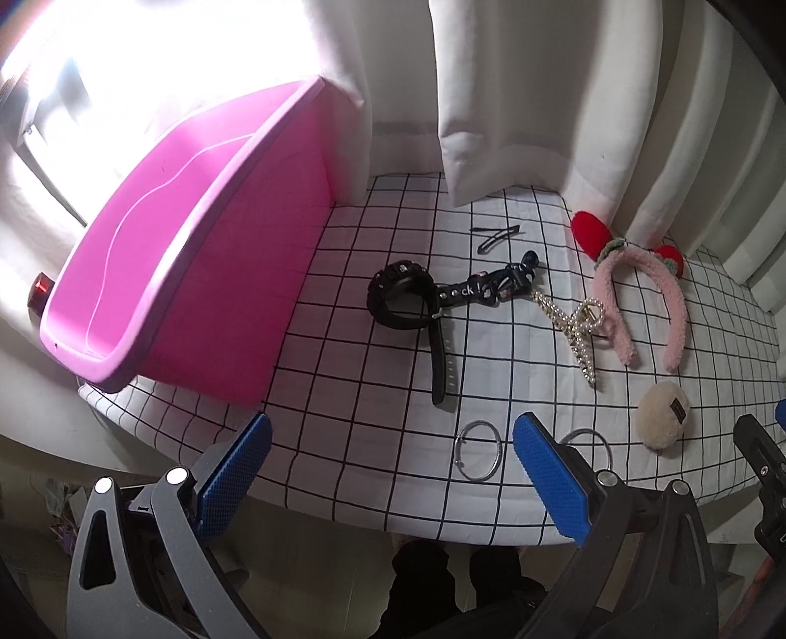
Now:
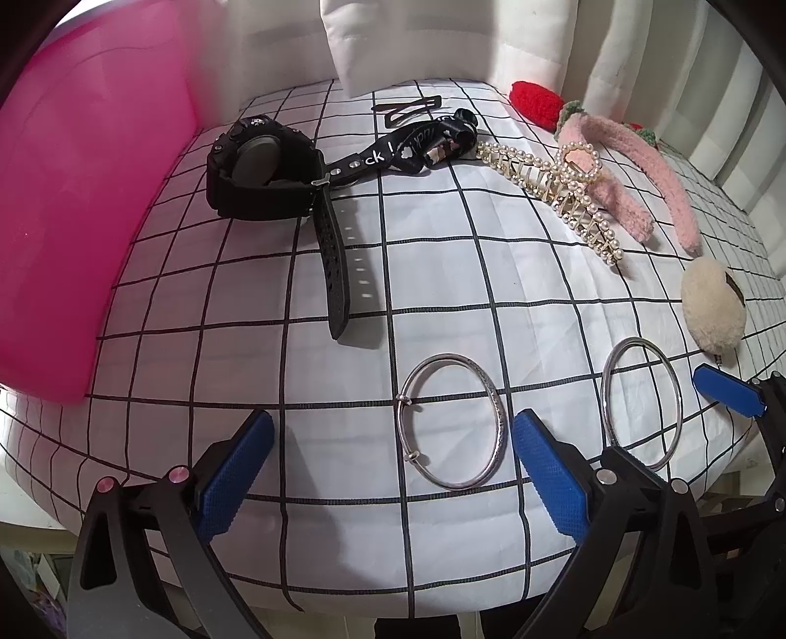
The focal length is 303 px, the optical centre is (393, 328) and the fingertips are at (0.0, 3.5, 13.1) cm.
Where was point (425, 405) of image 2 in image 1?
[467, 441]
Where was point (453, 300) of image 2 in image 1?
[491, 394]
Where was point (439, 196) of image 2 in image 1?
[500, 326]
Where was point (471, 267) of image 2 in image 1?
[505, 377]
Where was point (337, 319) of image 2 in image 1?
[438, 396]
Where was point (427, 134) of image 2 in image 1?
[502, 278]
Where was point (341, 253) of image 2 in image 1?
[443, 359]
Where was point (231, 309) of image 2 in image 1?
[378, 375]
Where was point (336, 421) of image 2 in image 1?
[427, 440]
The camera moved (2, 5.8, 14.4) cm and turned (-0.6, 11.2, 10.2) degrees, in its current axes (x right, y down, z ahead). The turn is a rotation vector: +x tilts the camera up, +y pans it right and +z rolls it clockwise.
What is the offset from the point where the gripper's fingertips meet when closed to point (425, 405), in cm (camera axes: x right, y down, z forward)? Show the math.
Match in image 1: (467, 441)
Lens distortion: too large to triangulate
Depth by eye ≈ 11.7 cm
Right of the camera = (x - centre x) * depth / focal length = (425 - 393) * 11.7 / 303 = 1.2 cm
Down from the camera = (y - centre y) * depth / focal length = (405 - 328) * 11.7 / 303 = 3.0 cm
Offset = (right, down, depth) - fingertips = (1.2, 3.0, 11.7) - (0.0, 3.5, 13.1) = (1.2, -0.5, -1.4) cm
Between the fingers? yes
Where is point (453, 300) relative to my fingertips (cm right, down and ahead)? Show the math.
Match in image 1: (491, 394)
Lens distortion: too large to triangulate
Depth by eye ≈ 13.5 cm
Right of the camera = (x - centre x) * depth / focal length = (453 - 393) * 13.5 / 303 = 2.7 cm
Down from the camera = (y - centre y) * depth / focal length = (300 - 328) * 13.5 / 303 = -1.2 cm
Offset = (right, down, depth) - fingertips = (2.7, -1.2, 13.5) - (0.0, 3.5, 13.1) = (2.7, -4.7, 0.4) cm
Between the fingers? no
